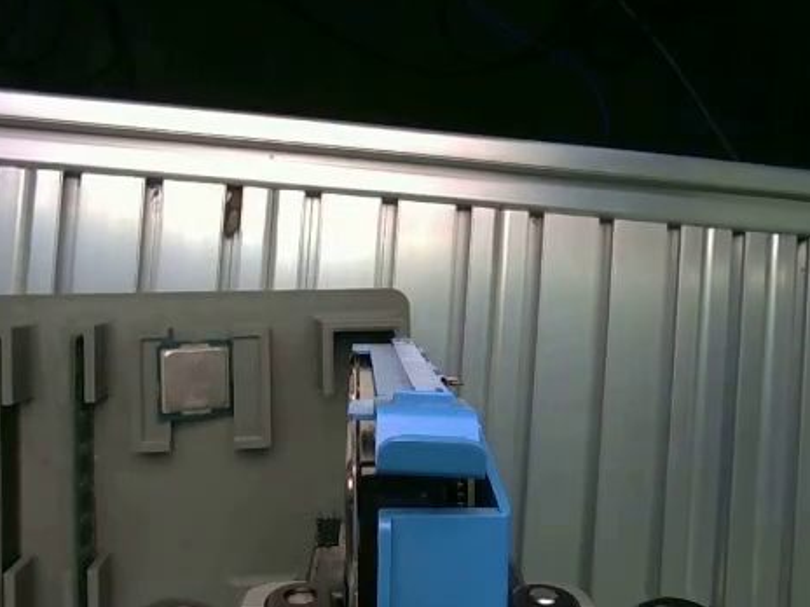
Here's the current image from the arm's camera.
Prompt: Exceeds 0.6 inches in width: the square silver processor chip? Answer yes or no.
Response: Yes

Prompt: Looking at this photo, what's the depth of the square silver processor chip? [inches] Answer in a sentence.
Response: From where the picture was taken, the square silver processor chip is about 13.0 inches away.

